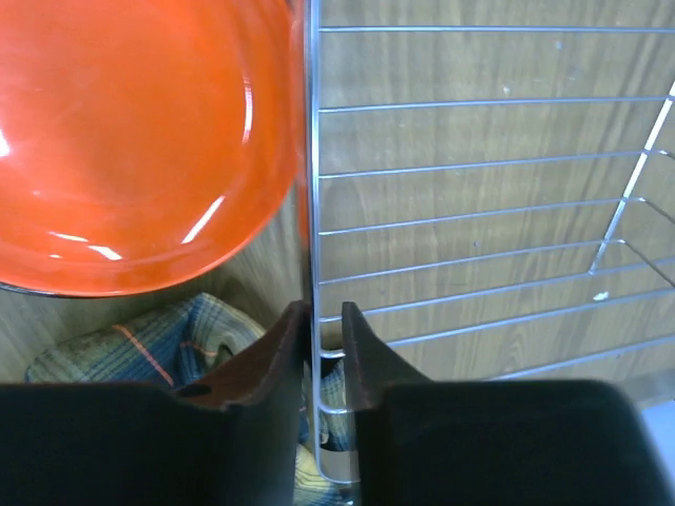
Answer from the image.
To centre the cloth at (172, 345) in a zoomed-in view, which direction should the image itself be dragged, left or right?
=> Right
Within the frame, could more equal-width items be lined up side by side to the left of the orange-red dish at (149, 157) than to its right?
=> No
